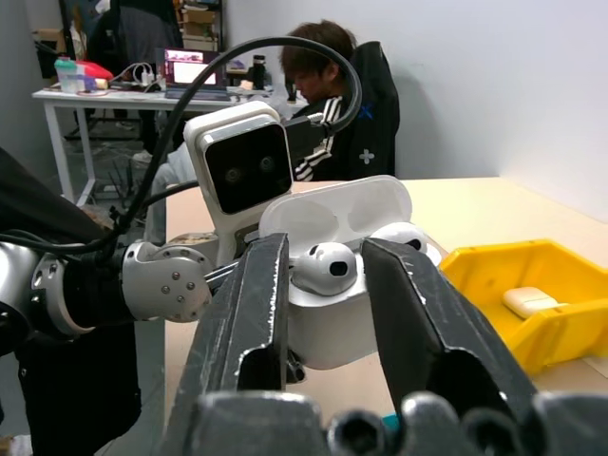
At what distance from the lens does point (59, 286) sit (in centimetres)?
24.7

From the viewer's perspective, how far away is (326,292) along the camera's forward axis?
0.429 feet

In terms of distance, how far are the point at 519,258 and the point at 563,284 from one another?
0.06m

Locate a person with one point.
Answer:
(332, 66)

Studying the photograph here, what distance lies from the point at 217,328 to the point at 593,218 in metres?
0.85

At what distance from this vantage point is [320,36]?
108.8 centimetres

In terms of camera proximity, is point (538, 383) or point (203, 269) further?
point (538, 383)

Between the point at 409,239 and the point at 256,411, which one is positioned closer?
the point at 256,411

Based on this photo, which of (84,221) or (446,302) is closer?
(446,302)

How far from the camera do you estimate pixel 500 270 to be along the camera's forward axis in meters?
0.42

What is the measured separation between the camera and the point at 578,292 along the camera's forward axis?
40.5 centimetres

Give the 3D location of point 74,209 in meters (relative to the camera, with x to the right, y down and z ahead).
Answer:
(-0.274, -0.021, 0.454)

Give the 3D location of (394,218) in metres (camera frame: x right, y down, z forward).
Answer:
(0.040, -0.003, 0.157)

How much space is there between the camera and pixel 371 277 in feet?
0.29

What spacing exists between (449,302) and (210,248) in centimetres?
20.6

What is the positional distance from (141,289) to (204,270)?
0.04 metres

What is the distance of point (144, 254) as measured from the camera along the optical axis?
0.840 feet

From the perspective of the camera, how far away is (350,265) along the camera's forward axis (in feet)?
0.43
